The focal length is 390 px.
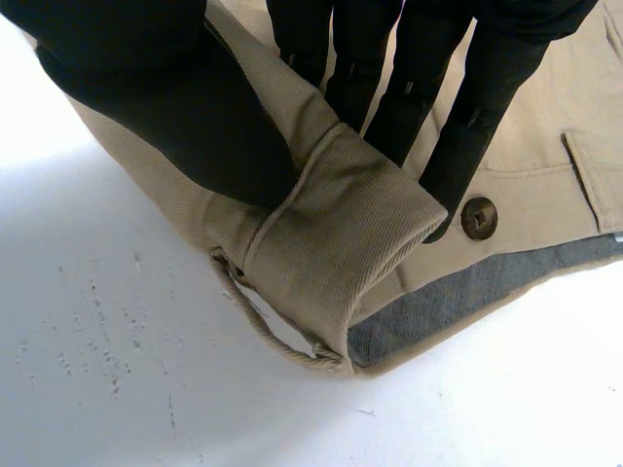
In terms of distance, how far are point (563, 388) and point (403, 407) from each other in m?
0.090

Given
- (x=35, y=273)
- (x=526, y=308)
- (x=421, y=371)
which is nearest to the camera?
(x=35, y=273)

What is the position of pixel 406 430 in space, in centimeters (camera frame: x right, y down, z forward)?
(3.6, 7.4, 14.1)

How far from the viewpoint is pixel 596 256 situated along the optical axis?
0.193 meters

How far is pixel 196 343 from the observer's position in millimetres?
124

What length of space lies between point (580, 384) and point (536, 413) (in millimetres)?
34

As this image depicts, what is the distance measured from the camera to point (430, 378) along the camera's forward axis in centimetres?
15.1

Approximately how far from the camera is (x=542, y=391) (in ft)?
0.562

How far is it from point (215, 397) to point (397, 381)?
0.068 metres

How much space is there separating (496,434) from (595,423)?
62 mm

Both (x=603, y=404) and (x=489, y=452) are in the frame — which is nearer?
(x=489, y=452)

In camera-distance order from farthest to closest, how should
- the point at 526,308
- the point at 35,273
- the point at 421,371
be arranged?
the point at 526,308
the point at 421,371
the point at 35,273

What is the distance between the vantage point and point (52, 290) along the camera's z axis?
11.8 cm

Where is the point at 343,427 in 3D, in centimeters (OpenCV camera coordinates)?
(1.2, 6.9, 13.3)

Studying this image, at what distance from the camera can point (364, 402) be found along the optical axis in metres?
0.138

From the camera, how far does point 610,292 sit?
0.209 metres

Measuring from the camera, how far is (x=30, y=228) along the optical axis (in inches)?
4.66

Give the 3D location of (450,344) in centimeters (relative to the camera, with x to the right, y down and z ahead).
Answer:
(5.9, 4.8, 15.9)

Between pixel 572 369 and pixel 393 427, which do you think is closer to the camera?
pixel 393 427

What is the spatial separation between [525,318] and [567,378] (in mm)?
35

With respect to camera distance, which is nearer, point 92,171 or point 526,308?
point 92,171

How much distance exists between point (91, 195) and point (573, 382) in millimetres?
221

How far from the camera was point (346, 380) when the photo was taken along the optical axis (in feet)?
0.455
